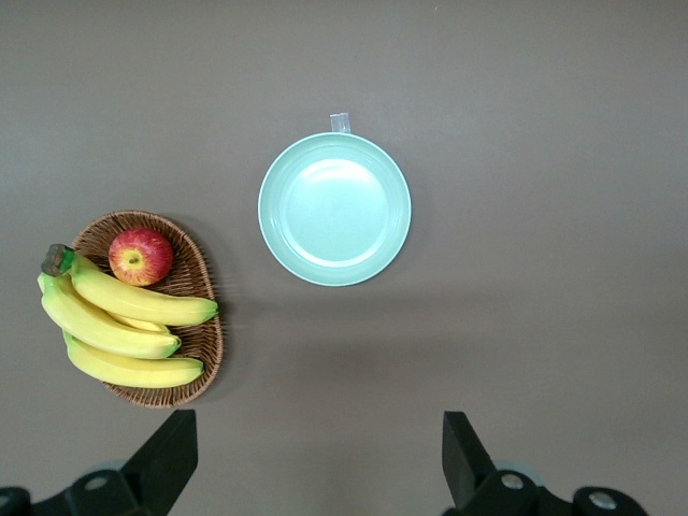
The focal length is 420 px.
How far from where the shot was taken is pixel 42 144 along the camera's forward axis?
1.894 ft

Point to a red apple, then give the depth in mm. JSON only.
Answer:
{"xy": [141, 256], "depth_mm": 529}

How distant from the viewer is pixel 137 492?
110mm

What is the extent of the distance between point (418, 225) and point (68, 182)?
1.618 feet

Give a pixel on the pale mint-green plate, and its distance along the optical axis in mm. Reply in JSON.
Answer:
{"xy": [333, 209], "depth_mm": 555}

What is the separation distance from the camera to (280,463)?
0.618m

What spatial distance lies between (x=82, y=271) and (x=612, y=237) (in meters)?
0.678

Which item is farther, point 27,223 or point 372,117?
point 27,223

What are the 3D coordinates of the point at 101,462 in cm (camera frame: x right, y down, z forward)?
(-38.0, 31.0, 63.9)

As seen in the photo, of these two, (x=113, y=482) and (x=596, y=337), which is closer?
(x=113, y=482)

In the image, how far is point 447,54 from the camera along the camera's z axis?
1.720 feet

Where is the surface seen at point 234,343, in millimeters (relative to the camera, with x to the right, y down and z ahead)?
(-161, 116, 597)

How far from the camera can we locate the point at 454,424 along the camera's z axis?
0.138m

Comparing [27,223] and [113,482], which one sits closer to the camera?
[113,482]

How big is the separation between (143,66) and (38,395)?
51.3 centimetres

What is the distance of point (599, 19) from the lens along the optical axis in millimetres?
506

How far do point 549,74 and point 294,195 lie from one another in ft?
1.176

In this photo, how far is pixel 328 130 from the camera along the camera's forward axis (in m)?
0.547

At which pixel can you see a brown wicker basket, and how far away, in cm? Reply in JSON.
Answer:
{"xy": [202, 274], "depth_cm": 56.1}

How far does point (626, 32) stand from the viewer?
506mm
